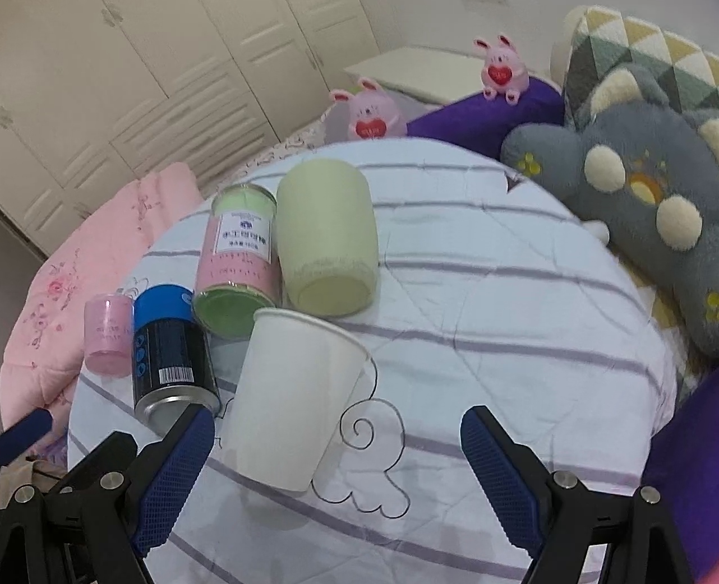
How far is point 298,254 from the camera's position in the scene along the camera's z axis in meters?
0.222

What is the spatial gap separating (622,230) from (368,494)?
64.8cm

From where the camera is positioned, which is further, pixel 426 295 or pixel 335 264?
pixel 426 295

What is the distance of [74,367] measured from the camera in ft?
2.118

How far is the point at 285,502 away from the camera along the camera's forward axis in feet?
0.581

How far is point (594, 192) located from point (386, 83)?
0.938m

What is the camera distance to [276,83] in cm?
161.8

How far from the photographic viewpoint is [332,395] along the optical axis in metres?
0.170

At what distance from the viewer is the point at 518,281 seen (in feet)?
0.728

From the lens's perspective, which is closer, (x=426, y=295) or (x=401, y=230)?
(x=426, y=295)

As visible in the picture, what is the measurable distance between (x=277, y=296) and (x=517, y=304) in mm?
169

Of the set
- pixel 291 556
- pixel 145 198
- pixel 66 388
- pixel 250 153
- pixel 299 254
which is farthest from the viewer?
pixel 250 153

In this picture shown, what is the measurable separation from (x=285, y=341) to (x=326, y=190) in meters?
0.122

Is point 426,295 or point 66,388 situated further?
point 66,388

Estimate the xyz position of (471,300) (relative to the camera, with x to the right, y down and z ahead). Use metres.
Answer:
(0.076, 0.005, 0.225)

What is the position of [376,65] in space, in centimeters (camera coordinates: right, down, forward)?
(9.5, -104.2, 134.0)

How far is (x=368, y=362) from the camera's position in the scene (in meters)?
0.221

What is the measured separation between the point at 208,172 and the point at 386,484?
77.91 inches

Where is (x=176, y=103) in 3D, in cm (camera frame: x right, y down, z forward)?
(-92.8, -101.3, 143.1)

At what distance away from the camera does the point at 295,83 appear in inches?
65.38

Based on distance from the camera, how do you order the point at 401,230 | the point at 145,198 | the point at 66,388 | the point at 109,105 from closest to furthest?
1. the point at 401,230
2. the point at 66,388
3. the point at 145,198
4. the point at 109,105

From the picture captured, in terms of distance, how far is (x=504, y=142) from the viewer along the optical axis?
25.40 inches

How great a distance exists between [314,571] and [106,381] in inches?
11.63
